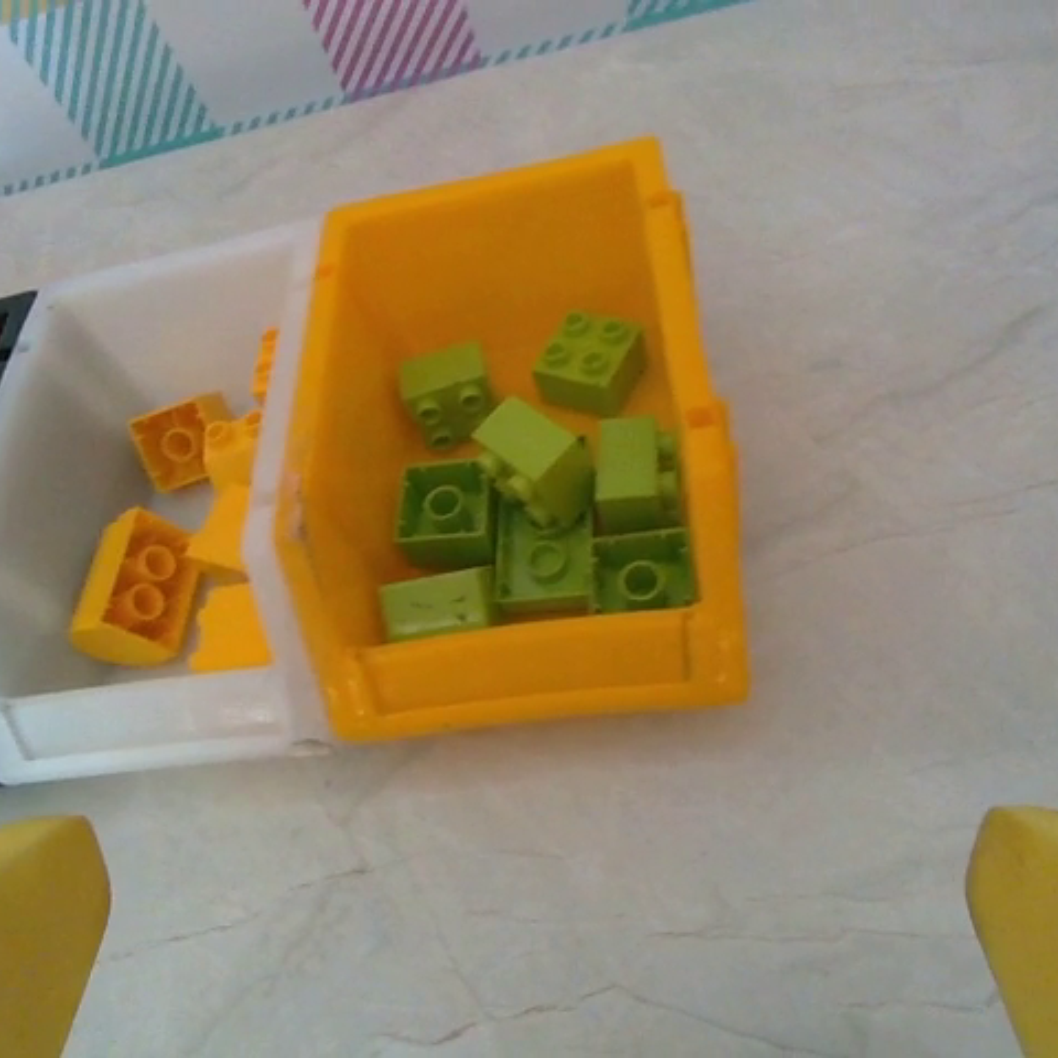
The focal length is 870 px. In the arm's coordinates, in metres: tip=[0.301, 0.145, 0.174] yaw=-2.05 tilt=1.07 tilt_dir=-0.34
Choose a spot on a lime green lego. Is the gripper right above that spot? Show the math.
Lime green lego: pixel (591, 364)
Where the gripper would land: (691, 1004)
Error right in the picture ≈ -0.009 m
Error up in the picture ≈ 0.199 m
Picture right, in the arm's axes = (cos(yaw), sin(yaw)) = (cos(-2.05), sin(-2.05)) = (-0.461, -0.887)
Picture up, in the arm's axes = (-sin(yaw), cos(yaw)) = (0.887, -0.461)
Move = error right · picture right + error up · picture up = -0.009 · (-0.461, -0.887) + 0.199 · (0.887, -0.461) = (0.181, -0.084) m
New position = tip + move = (0.301, 0.145) + (0.181, -0.084) = (0.482, 0.061) m
Distance to move = √(0.181² + (-0.084)²) = 0.200 m
Lined up (within 0.02 m)? 0.200 ≥ 0.02, so no
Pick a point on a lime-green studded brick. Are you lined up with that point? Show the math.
Lime-green studded brick: pixel (538, 463)
Where the gripper would land: (691, 1004)
Error right in the picture ≈ -0.025 m
Error up in the picture ≈ 0.143 m
Picture right, in the arm's axes = (cos(yaw), sin(yaw)) = (cos(-2.05), sin(-2.05)) = (-0.461, -0.887)
Picture up, in the arm's axes = (-sin(yaw), cos(yaw)) = (0.887, -0.461)
Move = error right · picture right + error up · picture up = -0.025 · (-0.461, -0.887) + 0.143 · (0.887, -0.461) = (0.138, -0.044) m
New position = tip + move = (0.301, 0.145) + (0.138, -0.044) = (0.439, 0.101) m
Distance to move = √(0.138² + (-0.044)²) = 0.145 m
Lined up (within 0.02 m)? 0.145 ≥ 0.02, so no
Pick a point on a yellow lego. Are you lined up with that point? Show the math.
Yellow lego: pixel (142, 583)
Where the gripper would land: (691, 1004)
Error right in the picture ≈ -0.177 m
Error up in the picture ≈ 0.137 m
Picture right, in the arm's axes = (cos(yaw), sin(yaw)) = (cos(-2.05), sin(-2.05)) = (-0.461, -0.887)
Picture up, in the arm's axes = (-sin(yaw), cos(yaw)) = (0.887, -0.461)
Move = error right · picture right + error up · picture up = -0.177 · (-0.461, -0.887) + 0.137 · (0.887, -0.461) = (0.203, 0.094) m
New position = tip + move = (0.301, 0.145) + (0.203, 0.094) = (0.504, 0.239) m
Distance to move = √(0.203² + 0.094²) = 0.224 m
Lined up (within 0.02 m)? 0.224 ≥ 0.02, so no
